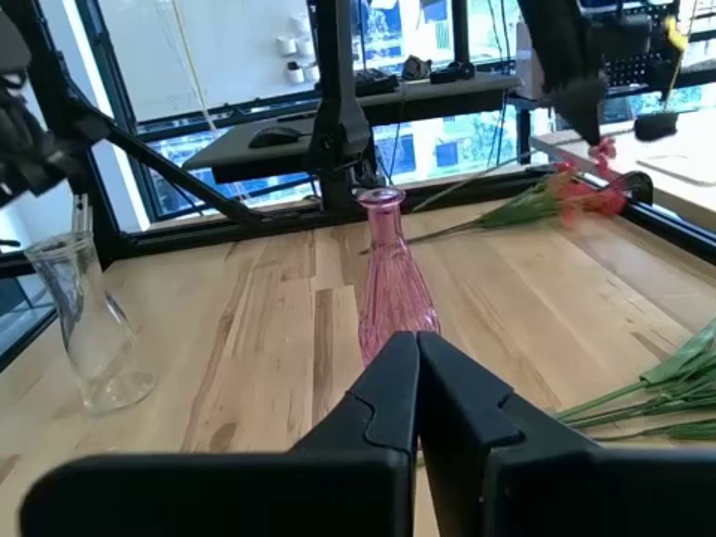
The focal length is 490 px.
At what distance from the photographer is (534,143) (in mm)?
1211

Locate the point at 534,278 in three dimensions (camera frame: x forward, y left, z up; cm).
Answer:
(51.2, -18.9, -1.0)

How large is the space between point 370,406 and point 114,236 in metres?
0.792

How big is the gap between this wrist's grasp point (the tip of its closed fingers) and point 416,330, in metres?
0.270

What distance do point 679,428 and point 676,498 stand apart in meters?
0.331

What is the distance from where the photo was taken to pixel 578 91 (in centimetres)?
51.0

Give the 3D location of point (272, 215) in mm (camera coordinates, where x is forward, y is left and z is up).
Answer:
(794, 139, 86)

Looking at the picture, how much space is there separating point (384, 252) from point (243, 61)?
2.776 metres

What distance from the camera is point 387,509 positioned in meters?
0.036

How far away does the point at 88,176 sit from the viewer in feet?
2.198

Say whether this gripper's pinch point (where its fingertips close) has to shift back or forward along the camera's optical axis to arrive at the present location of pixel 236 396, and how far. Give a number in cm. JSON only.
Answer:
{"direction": "forward", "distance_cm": 29.4}

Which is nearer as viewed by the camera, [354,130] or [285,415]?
[285,415]

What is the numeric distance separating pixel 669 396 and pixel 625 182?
442 mm

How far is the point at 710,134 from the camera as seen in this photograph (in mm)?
989

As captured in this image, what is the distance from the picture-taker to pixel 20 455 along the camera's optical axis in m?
0.377

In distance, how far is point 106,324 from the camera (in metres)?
0.412

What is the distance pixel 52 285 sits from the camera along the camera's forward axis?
0.377m

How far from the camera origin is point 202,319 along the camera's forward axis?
21.40 inches

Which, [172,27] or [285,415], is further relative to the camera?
[172,27]

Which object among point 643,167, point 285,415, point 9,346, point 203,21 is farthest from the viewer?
point 203,21

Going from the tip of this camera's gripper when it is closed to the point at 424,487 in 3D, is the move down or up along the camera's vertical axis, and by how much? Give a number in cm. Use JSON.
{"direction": "down", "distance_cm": 11.4}

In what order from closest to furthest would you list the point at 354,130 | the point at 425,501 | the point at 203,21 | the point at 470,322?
the point at 425,501
the point at 470,322
the point at 354,130
the point at 203,21

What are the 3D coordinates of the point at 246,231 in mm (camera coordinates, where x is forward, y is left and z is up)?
(780, 177, 58)

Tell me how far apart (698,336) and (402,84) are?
0.999 metres

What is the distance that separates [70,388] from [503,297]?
0.421 metres

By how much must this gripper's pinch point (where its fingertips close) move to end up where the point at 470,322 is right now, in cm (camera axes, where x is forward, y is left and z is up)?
(34.2, -9.2, -3.2)

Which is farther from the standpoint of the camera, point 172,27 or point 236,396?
point 172,27
